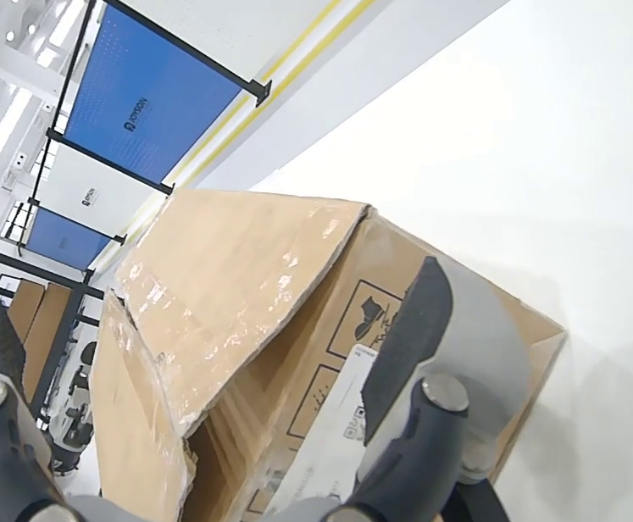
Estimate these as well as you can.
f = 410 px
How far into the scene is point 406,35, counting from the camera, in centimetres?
approx. 163.6 cm
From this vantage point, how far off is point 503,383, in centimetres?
approx. 8.9 cm
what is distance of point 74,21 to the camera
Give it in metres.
approx. 5.138 m
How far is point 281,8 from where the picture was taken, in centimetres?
approx. 210.4 cm
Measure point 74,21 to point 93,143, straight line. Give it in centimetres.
approx. 388.3 cm
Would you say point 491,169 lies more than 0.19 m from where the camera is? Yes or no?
yes
